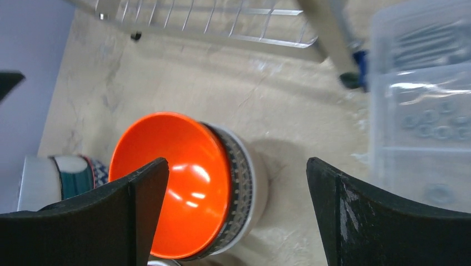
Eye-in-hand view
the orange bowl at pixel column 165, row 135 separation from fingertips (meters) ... 0.084
